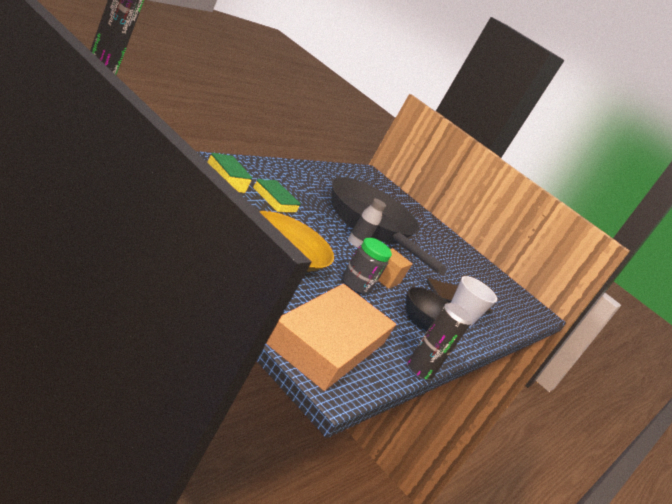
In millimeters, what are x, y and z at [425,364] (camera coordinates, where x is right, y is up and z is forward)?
(150, -189, 1150)

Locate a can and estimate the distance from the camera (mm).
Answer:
(439,341), 1131 mm

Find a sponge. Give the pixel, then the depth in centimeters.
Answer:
[231, 171], 141.5 centimeters

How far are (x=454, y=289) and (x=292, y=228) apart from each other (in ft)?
1.374

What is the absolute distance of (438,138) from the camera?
1.931 m

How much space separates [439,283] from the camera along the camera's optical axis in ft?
5.029

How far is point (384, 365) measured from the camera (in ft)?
3.765

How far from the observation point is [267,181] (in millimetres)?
1504

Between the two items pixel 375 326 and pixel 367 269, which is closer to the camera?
pixel 375 326

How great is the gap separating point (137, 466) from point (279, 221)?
69.5cm

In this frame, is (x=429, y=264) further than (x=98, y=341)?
Yes

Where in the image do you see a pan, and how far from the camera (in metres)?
(390, 219), 1.739 metres

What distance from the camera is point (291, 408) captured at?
7.059ft

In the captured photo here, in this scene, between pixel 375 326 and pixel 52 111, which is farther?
pixel 375 326

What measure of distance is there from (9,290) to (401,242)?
0.880m

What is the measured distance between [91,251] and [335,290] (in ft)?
1.669

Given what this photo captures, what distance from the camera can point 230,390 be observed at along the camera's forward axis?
0.644 m

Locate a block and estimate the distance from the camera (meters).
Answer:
(395, 270), 1.388 meters

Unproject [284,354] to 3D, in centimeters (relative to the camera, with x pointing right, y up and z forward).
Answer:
(-7.6, -15.2, 102.7)

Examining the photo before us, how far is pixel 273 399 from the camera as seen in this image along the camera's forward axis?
2.147 m

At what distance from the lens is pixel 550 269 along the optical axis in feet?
5.768
